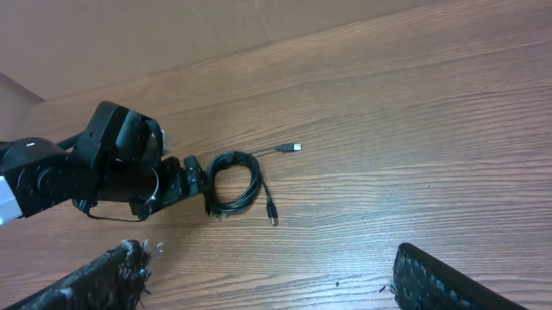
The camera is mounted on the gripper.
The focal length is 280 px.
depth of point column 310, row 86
24 inches from the camera.
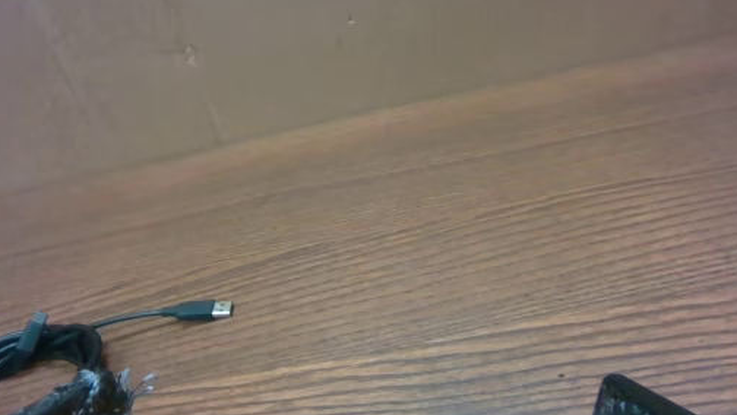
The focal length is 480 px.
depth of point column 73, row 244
19 inches from the camera.
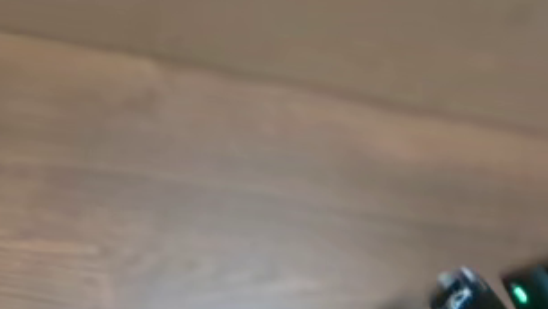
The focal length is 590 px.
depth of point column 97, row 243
23 inches from the camera.
